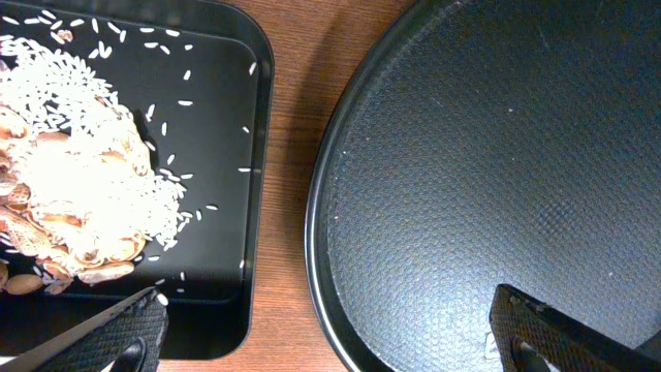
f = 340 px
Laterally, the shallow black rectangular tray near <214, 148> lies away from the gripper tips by three inches to the left.
